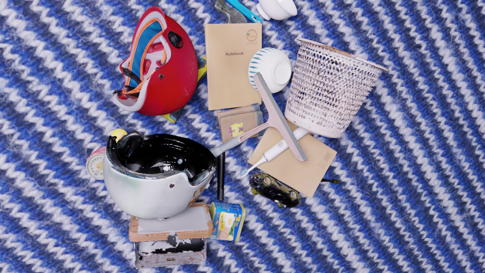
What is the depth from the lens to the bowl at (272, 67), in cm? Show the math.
Edges: (271, 47), (271, 93)
Physical size parallel to the image plane ≈ 11.5 cm
Size in the image = 93 − 47 = 46 px
Focal length ≈ 350 px
Depth = focal length × physical size ÷ size in the image = 350 × 11.5 ÷ 46 = 87.5 cm
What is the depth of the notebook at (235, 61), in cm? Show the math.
Edges: (233, 23), (234, 107)
Physical size parallel to the image plane ≈ 21.0 cm
Size in the image = √((234 − 233)² + (107 − 23)²) = 84 px
Depth = focal length × physical size ÷ size in the image = 350 × 21.0 ÷ 84 = 87.5 cm
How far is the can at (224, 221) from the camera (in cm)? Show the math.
Edges: (227, 202), (227, 240)
Physical size parallel to the image plane ≈ 9.9 cm
Size in the image = 240 − 202 = 38 px
Depth = focal length × physical size ÷ size in the image = 350 × 9.9 ÷ 38 = 91.2 cm
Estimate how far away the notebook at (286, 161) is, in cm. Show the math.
Edges: (261, 138), (324, 174)
Physical size parallel to the image plane ≈ 19.6 cm
Size in the image = √((324 − 261)² + (174 − 138)²) = 73 px
Depth = focal length × physical size ÷ size in the image = 350 × 19.6 ÷ 73 = 94.0 cm
